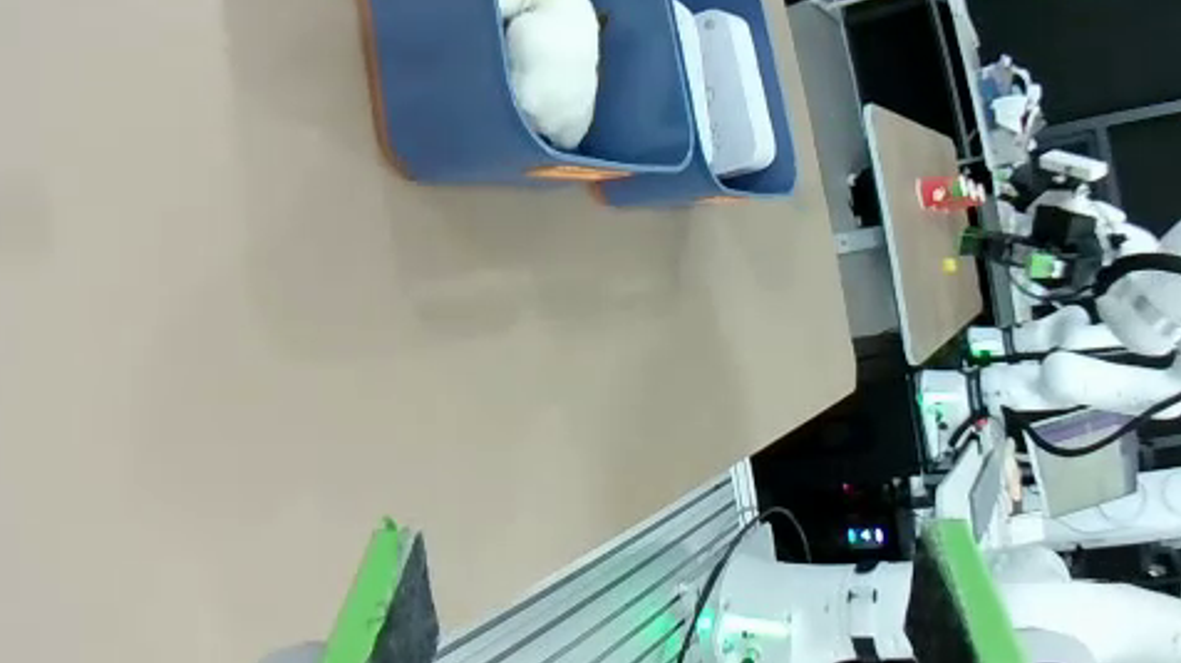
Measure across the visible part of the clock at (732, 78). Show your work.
True span ≈ 13.6 cm
Opposite edges: (725, 13), (743, 174)
Span in the image = √((743 − 725)² + (174 − 13)²) = 162 px
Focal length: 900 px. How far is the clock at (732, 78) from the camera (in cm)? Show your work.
Depth = focal length × true span / span in the image = 900 × 13.6 / 162 = 75.6 cm
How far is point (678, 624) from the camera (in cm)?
94.1
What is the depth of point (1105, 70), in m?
4.349
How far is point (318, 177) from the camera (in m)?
0.422
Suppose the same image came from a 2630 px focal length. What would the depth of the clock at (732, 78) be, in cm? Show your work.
Depth = focal length × true span / span in the image = 2630 × 13.6 / 162 = 220.8 cm
